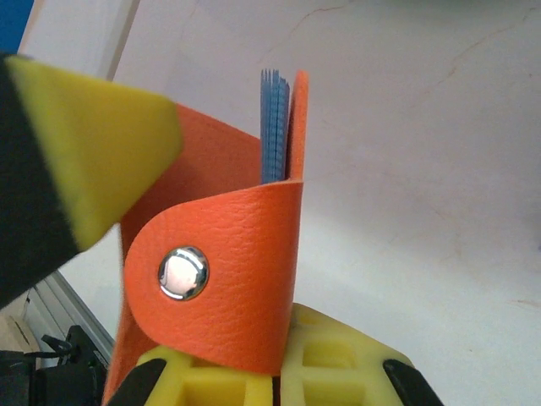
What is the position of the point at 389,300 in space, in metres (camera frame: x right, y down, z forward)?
(0.079, 0.064, 0.218)

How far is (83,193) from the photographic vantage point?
0.061 metres

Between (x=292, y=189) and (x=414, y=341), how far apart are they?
0.612ft

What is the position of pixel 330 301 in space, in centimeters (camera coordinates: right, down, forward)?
(4.6, 7.2, 24.4)

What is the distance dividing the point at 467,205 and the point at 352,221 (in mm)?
76

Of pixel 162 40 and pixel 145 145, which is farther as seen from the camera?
pixel 162 40

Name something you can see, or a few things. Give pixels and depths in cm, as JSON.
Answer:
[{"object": "card holder", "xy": [228, 245], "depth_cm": 5.9}]

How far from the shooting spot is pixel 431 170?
0.718 feet

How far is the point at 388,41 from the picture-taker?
258 millimetres

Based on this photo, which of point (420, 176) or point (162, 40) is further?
point (162, 40)

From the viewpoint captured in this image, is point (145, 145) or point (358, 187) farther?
point (358, 187)

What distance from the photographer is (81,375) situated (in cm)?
38.5

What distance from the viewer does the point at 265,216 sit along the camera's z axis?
0.060 meters

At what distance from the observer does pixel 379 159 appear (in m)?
0.243

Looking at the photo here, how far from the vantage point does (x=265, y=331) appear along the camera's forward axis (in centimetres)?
6.0

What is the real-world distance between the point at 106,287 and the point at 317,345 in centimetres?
45.1

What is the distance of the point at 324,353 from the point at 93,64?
69.1 cm

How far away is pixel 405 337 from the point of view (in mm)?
208
